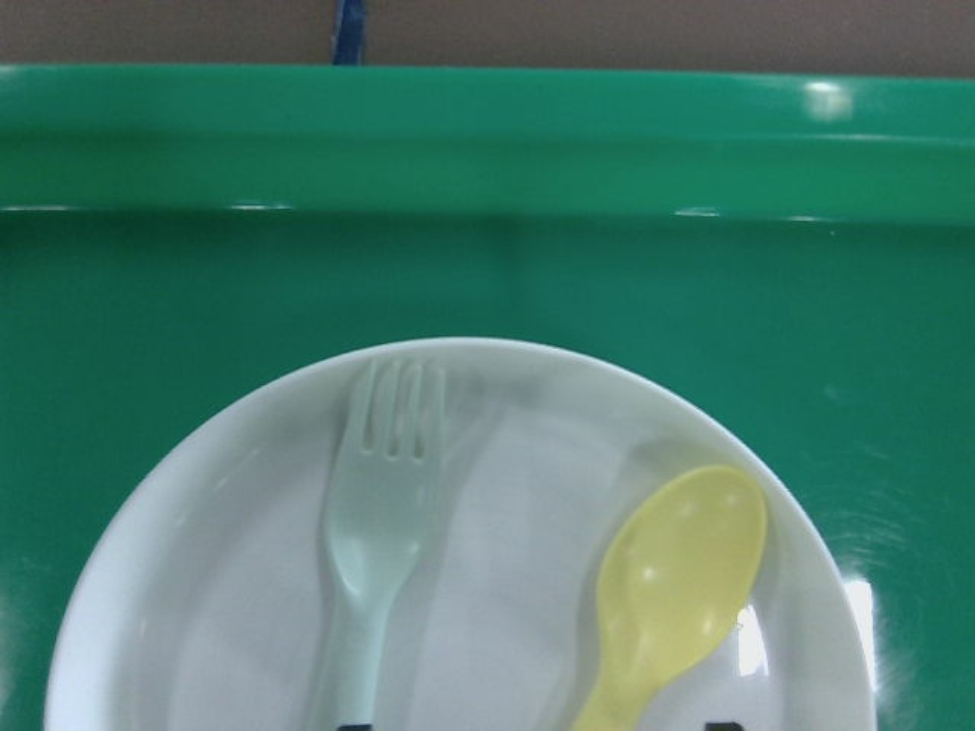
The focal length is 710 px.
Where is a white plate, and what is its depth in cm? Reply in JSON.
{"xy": [198, 617], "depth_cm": 17.2}
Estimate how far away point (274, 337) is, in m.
0.176
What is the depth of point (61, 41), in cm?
17.6
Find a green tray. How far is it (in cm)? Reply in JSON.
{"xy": [753, 242], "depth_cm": 17.7}
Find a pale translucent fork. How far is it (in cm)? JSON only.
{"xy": [384, 486], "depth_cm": 17.0}
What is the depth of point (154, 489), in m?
0.161
